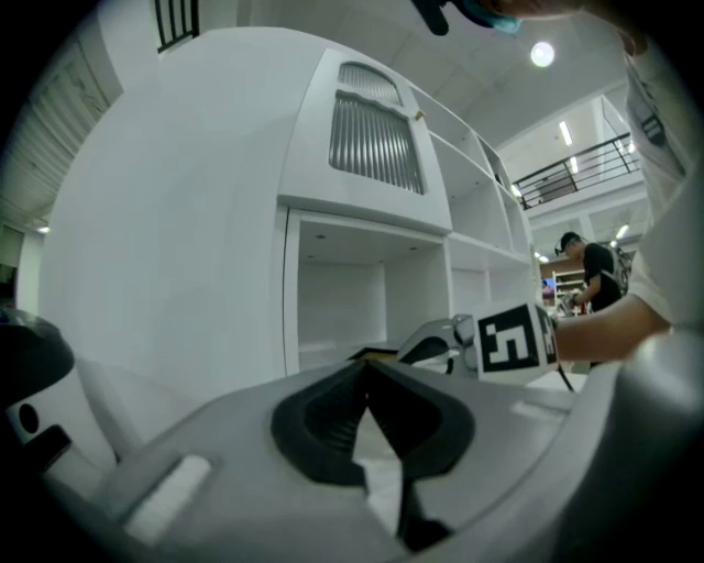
is point (x=310, y=356) closer than 20 centimeters to the camera
Answer: no
In this picture, how far from the camera is point (x=444, y=256) (cm)?
Answer: 31.1 centimeters
What depth would a depth sensor at the camera report for point (x=399, y=185) (cm)?
Answer: 26.6 centimeters
Report the depth value at point (x=341, y=144). Report lengths in cm.
Answer: 23.1 centimeters
